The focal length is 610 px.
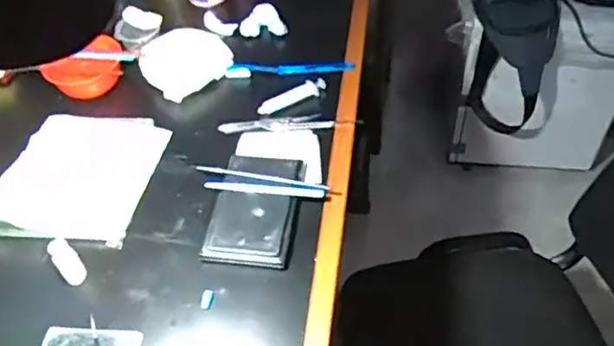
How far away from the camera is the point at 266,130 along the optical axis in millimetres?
816

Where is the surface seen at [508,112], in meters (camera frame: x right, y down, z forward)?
(0.504, -0.153, 1.525)

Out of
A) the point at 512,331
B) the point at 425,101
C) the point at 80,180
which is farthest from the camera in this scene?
the point at 425,101

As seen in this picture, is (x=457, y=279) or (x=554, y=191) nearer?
(x=457, y=279)

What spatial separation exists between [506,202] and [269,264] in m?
1.35

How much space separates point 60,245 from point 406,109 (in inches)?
45.40

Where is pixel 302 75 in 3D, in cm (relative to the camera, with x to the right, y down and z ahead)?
(-0.7, -14.2, 88.8)

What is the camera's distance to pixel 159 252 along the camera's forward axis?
70.5cm

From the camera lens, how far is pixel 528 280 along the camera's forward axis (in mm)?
1044

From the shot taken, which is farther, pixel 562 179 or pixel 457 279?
pixel 562 179

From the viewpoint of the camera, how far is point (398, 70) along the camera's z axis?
1531 millimetres

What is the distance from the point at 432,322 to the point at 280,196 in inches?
17.63

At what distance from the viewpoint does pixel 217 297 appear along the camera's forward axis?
66.7 centimetres

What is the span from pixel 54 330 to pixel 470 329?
664 millimetres

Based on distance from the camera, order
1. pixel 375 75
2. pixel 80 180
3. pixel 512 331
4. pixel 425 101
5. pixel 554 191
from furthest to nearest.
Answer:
1. pixel 554 191
2. pixel 425 101
3. pixel 375 75
4. pixel 512 331
5. pixel 80 180

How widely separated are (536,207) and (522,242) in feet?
2.59

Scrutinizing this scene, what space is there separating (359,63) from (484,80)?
72.5 centimetres

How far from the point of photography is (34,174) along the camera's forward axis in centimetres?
75.3

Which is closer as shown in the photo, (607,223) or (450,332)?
(607,223)

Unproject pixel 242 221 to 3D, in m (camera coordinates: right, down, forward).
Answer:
(-0.074, 0.055, 0.702)

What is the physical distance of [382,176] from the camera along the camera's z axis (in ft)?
6.04

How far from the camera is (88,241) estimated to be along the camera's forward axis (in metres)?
0.71

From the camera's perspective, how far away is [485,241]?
43.79 inches
